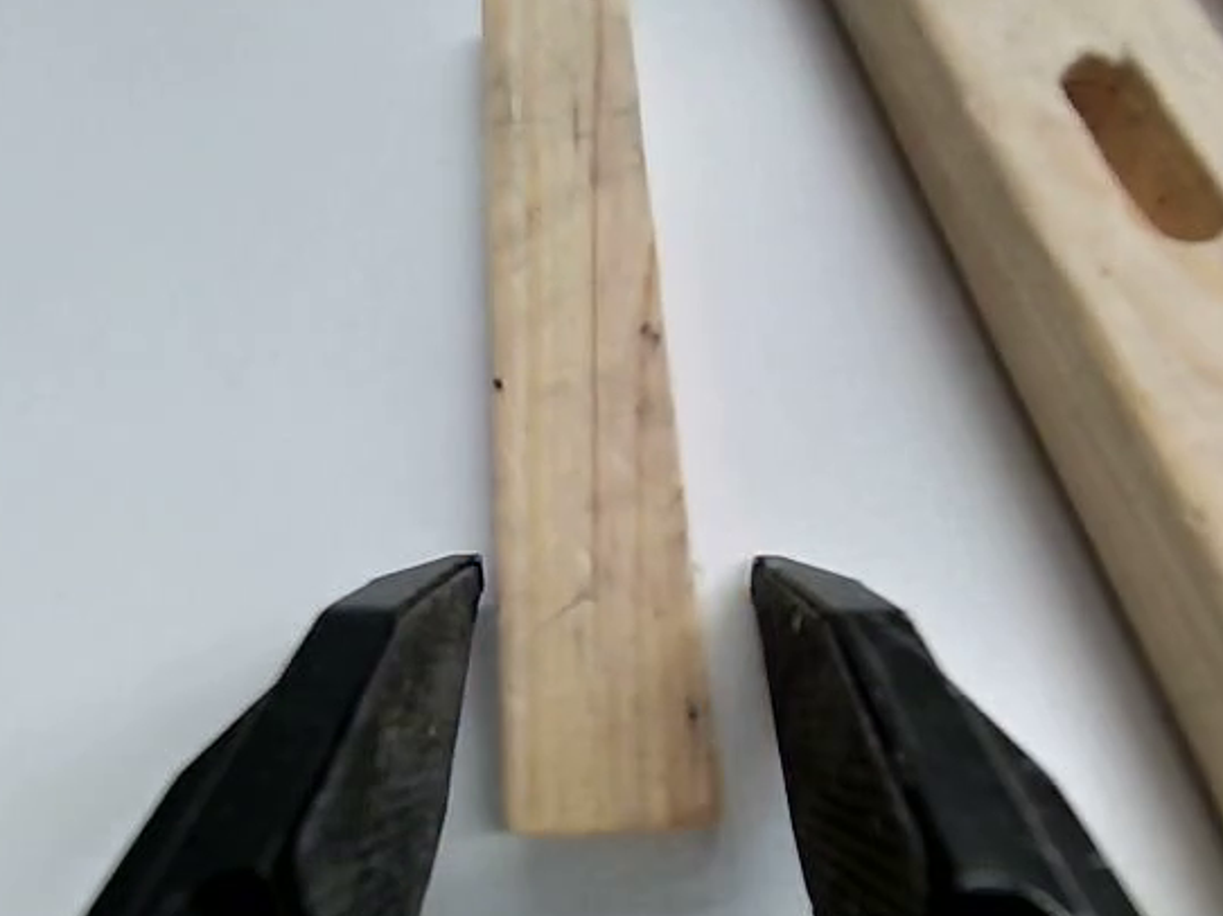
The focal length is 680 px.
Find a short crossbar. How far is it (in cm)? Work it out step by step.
Position in the image: (596, 371)
Edges: (493, 406), (671, 396)
Size in the image = √((671 - 493)² + (406 - 396)²) = 178 px
Real size ≈ 2.7 cm
Depth = focal length × real size / size in the image = 680 × 2.7 / 178 = 10.3 cm
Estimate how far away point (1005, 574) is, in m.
0.102
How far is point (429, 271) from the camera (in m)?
0.123
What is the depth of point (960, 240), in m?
0.109
